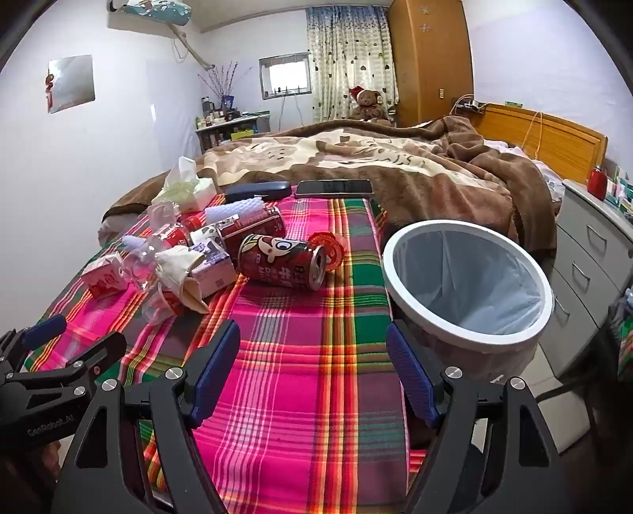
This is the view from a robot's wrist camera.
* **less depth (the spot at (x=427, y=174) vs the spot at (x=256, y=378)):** the spot at (x=256, y=378)
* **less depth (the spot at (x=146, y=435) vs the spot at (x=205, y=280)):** the spot at (x=146, y=435)
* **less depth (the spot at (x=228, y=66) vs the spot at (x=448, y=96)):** the spot at (x=448, y=96)
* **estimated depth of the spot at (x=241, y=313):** 23.8 centimetres
